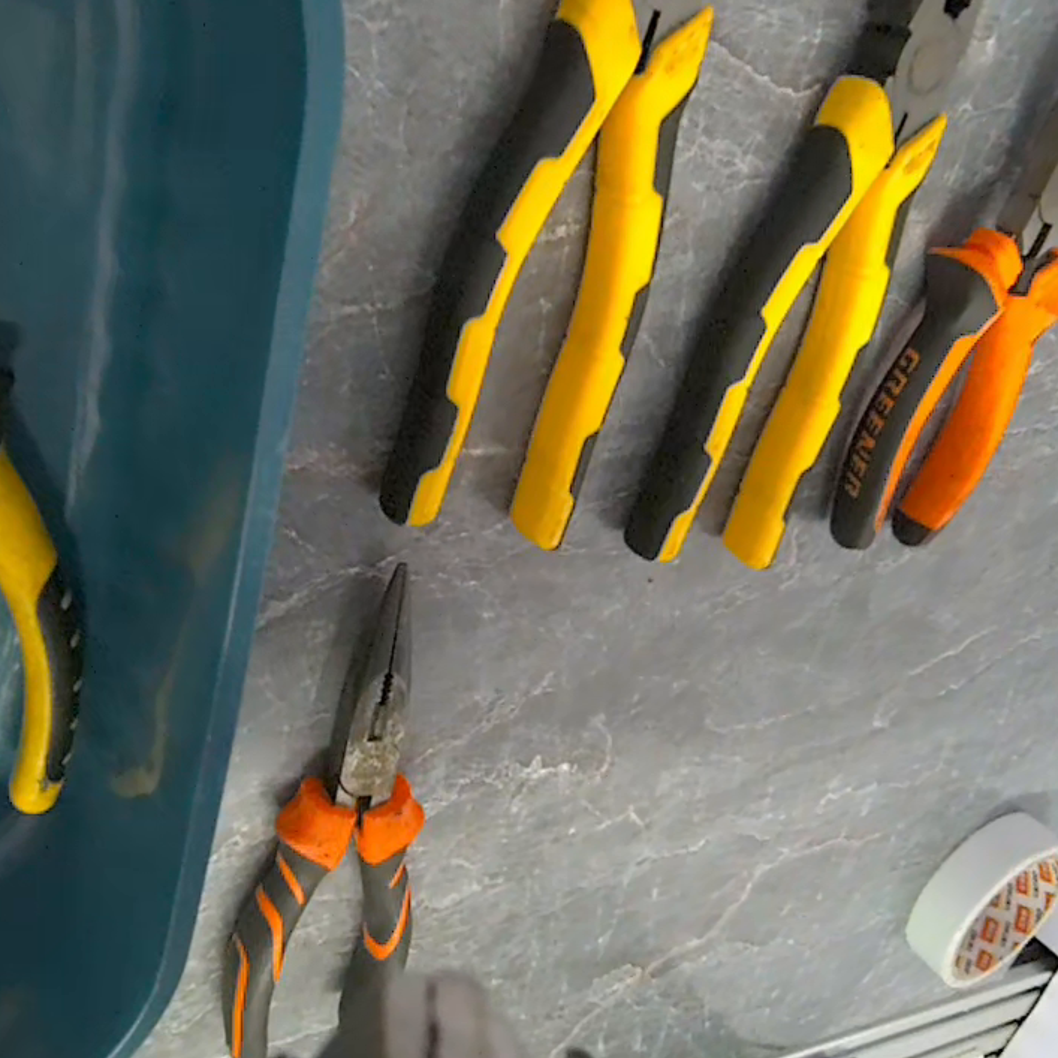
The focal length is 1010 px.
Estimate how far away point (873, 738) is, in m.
0.422
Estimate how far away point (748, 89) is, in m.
0.249
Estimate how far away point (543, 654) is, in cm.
31.0
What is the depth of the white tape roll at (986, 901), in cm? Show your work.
Real size ≈ 8.7 cm
Opposite edges: (930, 966), (1047, 829)
Size in pixels = √((1047 − 930)² + (966 − 829)²) = 180 px
Distance from the camera = focal length × real size / size in pixels = 1010 × 8.7 / 180 = 48.8 cm
